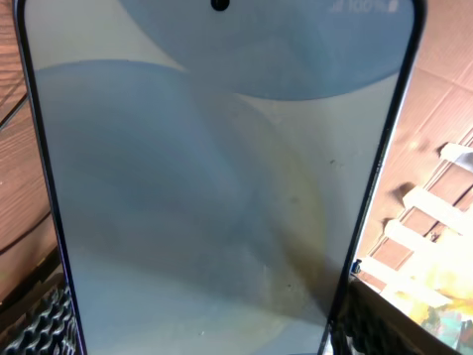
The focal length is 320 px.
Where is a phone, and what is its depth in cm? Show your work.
Pixel: (217, 101)
Opposite edges: (46, 176), (377, 176)
Size in pixels = 377 - 46 = 331 px
True size ~ 7.3 cm
Distance = focal length * true size / size in pixels = 320 * 7.3 / 331 = 7.1 cm
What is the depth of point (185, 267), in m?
0.083
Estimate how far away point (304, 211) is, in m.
0.074
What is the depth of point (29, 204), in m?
0.403
